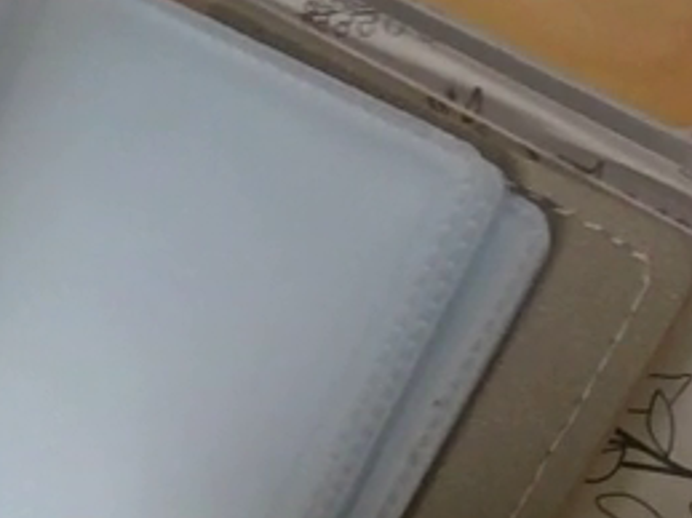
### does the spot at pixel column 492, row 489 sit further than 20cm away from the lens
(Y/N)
N

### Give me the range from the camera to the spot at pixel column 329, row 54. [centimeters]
The spot at pixel column 329, row 54 sits about 11.4cm away.

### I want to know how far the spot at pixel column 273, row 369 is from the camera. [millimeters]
Somewhere near 106mm.

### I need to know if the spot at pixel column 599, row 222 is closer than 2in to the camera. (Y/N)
N

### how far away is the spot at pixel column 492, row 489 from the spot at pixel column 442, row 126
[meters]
Looks like 0.038m.

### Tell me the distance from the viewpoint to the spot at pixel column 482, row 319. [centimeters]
Approximately 10.7cm.

